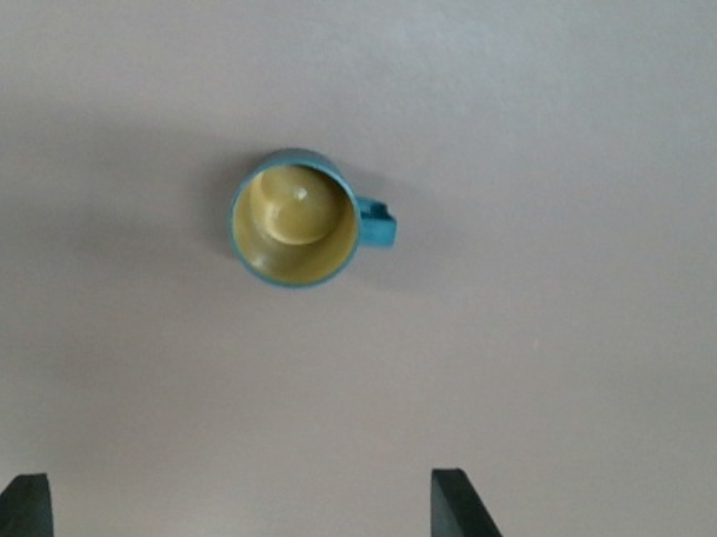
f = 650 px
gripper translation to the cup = right 26 mm, then up 41 mm, then forward 318 mm
